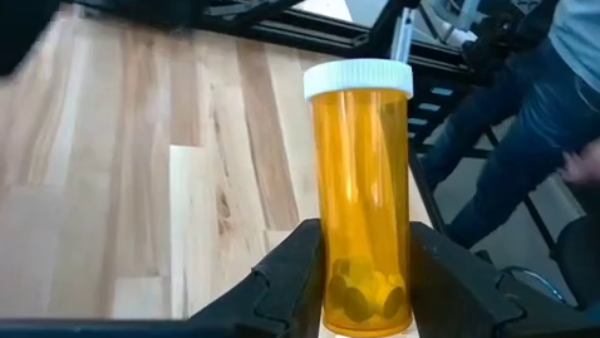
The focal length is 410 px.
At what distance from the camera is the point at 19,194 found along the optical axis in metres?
0.362

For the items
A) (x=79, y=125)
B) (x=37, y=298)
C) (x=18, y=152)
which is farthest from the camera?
(x=79, y=125)

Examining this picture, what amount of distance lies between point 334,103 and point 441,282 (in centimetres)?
4.5

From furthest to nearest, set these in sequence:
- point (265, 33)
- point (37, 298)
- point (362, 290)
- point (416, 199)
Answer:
point (265, 33)
point (416, 199)
point (37, 298)
point (362, 290)

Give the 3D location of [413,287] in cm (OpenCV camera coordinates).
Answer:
(2.7, 2.8, 9.3)

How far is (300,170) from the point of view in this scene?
48.6 cm

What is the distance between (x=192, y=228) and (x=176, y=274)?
0.158 feet

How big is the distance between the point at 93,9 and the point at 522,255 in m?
1.582

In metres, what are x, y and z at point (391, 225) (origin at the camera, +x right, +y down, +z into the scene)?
(0.021, 0.013, 0.094)

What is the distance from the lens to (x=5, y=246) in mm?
336

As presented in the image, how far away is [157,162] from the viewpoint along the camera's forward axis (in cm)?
42.5

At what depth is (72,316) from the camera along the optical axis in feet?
1.061

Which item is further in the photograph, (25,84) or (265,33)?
(265,33)

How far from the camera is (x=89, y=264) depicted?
349 mm

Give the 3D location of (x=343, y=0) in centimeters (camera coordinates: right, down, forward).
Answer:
(8.1, -31.0, 74.5)

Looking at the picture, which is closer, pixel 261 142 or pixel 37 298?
pixel 37 298

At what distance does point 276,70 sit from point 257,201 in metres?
0.218

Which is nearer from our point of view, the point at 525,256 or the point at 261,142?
the point at 261,142

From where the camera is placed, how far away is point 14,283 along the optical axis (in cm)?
32.3

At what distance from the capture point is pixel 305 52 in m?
0.621

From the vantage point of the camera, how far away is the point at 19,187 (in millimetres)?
365

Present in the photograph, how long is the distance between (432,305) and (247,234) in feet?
1.128

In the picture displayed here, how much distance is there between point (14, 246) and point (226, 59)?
0.322 metres
